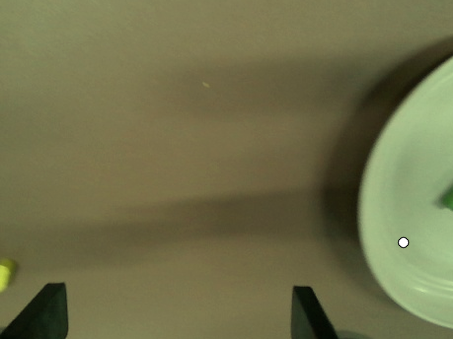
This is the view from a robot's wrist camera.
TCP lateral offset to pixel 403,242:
Right 13.8 cm.
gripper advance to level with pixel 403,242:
8.1 cm.
